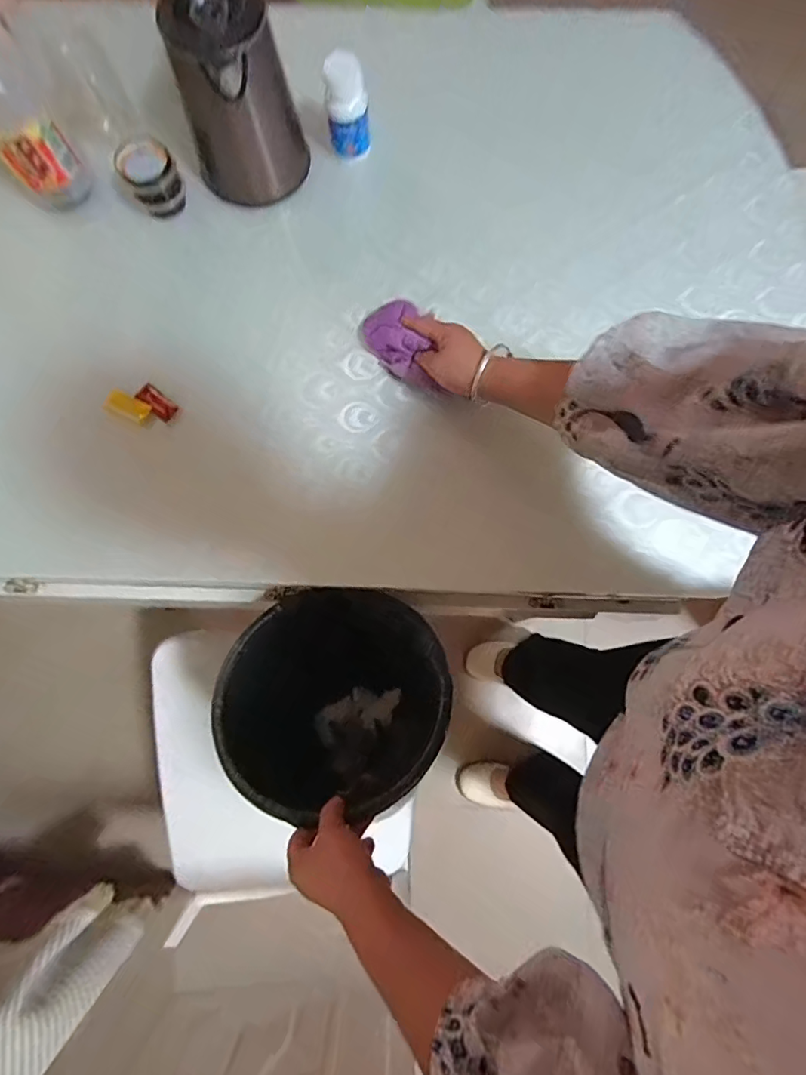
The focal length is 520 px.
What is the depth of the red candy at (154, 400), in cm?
62.9
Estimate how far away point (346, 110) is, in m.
0.630
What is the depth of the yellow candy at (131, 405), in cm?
61.6
